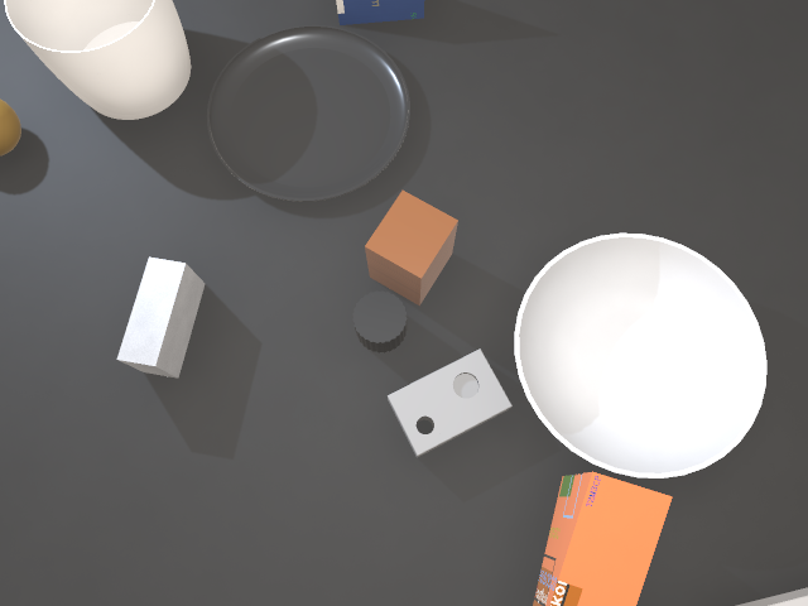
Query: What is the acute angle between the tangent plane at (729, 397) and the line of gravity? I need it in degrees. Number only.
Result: 43
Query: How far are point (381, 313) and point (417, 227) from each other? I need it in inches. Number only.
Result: 2
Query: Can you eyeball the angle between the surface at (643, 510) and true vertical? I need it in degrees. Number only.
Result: 69
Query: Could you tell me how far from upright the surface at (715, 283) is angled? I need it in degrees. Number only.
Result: 29
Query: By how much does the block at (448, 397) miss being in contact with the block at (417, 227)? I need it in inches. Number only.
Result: 2
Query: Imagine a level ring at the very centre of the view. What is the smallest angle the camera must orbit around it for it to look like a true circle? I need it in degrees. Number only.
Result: 17
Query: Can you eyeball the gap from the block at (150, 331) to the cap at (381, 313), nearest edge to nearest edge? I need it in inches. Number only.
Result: 4
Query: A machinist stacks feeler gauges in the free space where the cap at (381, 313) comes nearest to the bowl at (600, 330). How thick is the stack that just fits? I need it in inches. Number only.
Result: 3
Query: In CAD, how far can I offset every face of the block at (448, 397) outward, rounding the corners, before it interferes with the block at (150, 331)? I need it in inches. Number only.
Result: 6
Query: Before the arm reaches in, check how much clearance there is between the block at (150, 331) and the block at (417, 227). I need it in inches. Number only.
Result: 5
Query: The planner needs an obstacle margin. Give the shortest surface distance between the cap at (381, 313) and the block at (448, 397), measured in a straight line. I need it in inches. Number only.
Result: 1
